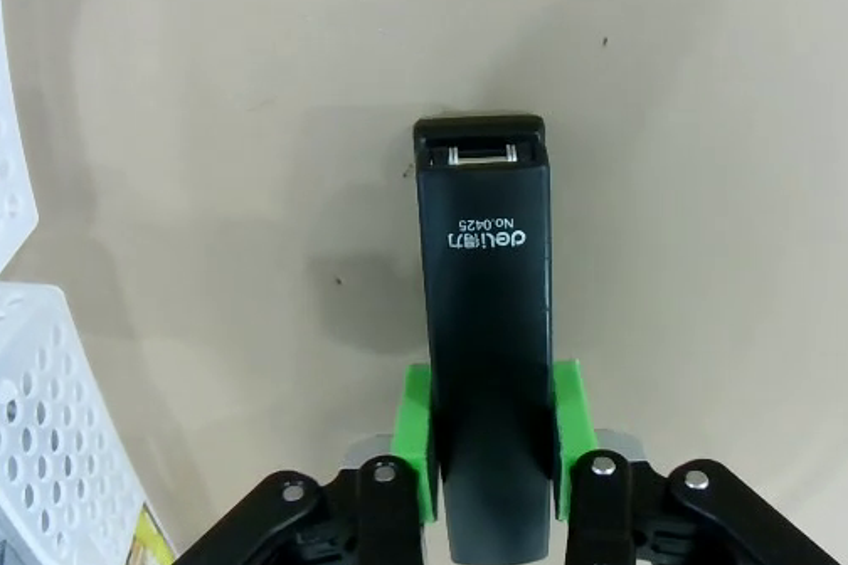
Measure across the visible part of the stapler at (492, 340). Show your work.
Physical size ≈ 2.5 cm
Endpoints: (429, 343), (550, 338)
Size in the image = √((550 − 429)² + (343 − 338)²) = 121 px
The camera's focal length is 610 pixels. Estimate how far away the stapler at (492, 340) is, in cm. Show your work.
Distance from the camera = focal length × physical size ÷ size in the image = 610 × 2.5 ÷ 121 = 12.6 cm
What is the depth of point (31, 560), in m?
0.148
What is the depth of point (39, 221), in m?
0.155
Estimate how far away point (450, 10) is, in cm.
13.8
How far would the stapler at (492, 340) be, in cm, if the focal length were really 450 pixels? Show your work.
Distance from the camera = focal length × physical size ÷ size in the image = 450 × 2.5 ÷ 121 = 9.3 cm
